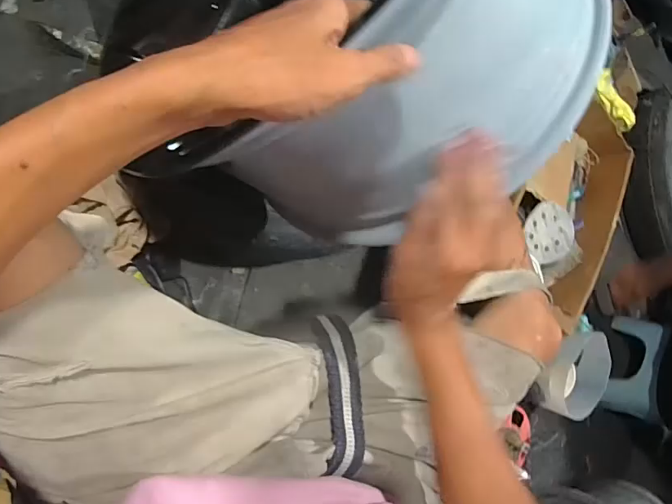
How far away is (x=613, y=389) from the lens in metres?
1.003

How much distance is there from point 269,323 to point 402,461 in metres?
0.366

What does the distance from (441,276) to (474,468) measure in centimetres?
16.6

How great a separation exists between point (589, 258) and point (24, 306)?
0.990m

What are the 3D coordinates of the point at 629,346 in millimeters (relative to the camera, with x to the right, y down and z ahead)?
(793, 239, 1164)

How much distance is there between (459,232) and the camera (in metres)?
0.393

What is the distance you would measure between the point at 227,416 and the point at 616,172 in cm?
98.5

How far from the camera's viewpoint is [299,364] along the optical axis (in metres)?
0.446

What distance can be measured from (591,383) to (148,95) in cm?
95.1

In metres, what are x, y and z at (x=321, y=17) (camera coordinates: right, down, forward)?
(-0.006, -0.119, 0.234)

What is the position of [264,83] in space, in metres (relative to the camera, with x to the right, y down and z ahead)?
(-0.031, -0.074, 0.211)

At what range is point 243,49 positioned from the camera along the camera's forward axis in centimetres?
20.8

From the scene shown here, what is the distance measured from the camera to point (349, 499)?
0.389 m

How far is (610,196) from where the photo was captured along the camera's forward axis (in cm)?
97.4

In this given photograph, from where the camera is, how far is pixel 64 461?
0.911 feet

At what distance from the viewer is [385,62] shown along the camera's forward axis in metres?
0.256

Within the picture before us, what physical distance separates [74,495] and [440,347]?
31.8cm

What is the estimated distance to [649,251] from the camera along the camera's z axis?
1075 millimetres
